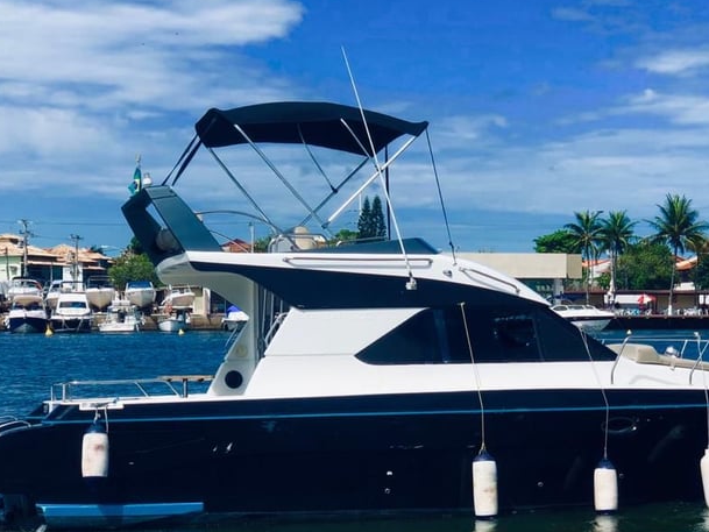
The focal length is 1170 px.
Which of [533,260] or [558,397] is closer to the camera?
[558,397]

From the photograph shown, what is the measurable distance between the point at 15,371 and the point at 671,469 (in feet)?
107

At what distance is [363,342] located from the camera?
13.3m

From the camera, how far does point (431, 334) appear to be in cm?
1345

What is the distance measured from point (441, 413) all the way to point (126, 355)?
4221 centimetres

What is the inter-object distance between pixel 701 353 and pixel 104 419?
7332 millimetres

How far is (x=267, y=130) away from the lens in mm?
14344

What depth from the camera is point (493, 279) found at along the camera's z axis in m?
13.8

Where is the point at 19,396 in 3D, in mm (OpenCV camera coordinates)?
(-8711, 3401, 30889)

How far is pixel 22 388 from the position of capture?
112ft

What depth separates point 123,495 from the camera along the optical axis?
513 inches

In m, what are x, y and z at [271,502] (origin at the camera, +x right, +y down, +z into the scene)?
(-0.92, 2.64, 13.08)

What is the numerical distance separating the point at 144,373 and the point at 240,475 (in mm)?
27129

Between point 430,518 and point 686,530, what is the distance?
2934 mm

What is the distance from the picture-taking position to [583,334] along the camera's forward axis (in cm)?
1399

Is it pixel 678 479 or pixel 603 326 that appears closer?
pixel 678 479

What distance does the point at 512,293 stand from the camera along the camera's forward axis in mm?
13625

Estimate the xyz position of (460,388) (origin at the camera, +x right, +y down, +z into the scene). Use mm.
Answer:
(1195, 1380, 13116)

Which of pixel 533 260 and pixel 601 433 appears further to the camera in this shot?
pixel 533 260

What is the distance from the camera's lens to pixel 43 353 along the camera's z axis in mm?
56107

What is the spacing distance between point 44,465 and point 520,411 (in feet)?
17.1
